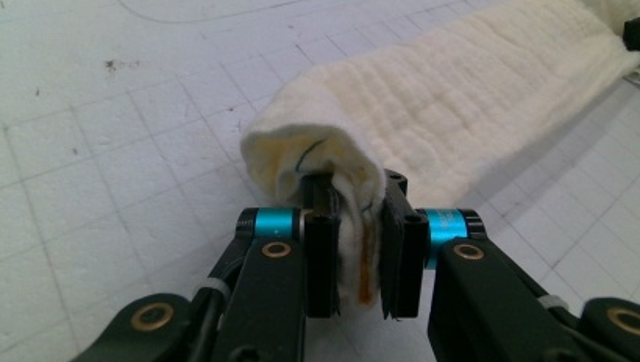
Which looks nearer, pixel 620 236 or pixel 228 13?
pixel 620 236

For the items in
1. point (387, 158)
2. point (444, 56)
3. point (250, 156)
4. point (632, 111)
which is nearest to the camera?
point (250, 156)

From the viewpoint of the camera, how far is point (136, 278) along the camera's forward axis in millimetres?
96

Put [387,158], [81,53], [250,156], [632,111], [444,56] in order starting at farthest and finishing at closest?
[632,111] > [444,56] > [81,53] > [387,158] > [250,156]

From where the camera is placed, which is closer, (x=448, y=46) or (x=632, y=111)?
(x=448, y=46)

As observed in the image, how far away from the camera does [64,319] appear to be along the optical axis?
0.09m

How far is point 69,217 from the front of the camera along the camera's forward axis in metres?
0.10

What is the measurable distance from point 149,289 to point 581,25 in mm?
274

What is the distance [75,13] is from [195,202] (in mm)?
113

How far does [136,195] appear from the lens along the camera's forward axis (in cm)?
10.9

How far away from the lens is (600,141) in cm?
17.4

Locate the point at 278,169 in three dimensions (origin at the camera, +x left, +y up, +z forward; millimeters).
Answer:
(11, 3, 94)

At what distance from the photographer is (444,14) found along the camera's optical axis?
214 millimetres

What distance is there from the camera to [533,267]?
0.408 ft

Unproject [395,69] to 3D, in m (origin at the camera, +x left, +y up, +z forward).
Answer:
(-0.032, 0.048, 0.145)

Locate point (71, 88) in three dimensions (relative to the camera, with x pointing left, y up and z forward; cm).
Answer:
(9.5, 3.5, 12.7)

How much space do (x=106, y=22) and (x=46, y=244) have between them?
0.348ft

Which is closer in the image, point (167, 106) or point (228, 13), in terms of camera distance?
point (167, 106)

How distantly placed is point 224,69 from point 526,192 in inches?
5.57

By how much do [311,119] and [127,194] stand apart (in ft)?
0.22

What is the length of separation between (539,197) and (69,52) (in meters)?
0.20

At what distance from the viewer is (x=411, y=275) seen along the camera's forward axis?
7.7 cm

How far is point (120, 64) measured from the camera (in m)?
0.14
